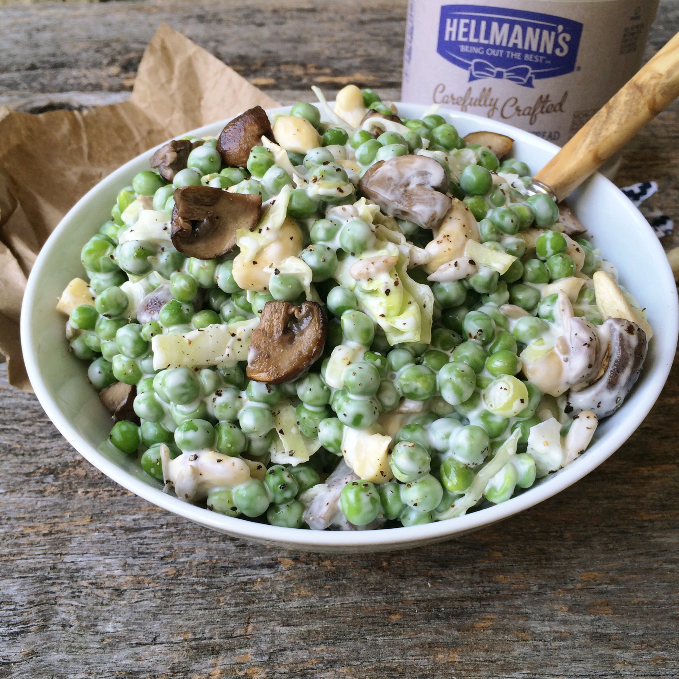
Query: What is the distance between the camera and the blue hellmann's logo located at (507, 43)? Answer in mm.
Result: About 300 millimeters
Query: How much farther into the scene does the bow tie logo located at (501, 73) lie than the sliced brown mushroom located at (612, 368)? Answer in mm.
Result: About 85 millimeters
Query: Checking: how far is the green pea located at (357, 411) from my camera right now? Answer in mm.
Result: About 219 millimeters
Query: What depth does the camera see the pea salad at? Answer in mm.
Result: About 224 millimeters
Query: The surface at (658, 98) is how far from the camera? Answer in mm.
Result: About 250 millimeters
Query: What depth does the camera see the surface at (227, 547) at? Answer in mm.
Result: About 249 millimeters
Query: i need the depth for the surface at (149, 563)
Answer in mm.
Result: About 247 millimeters
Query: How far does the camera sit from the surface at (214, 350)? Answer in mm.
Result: About 232 millimeters
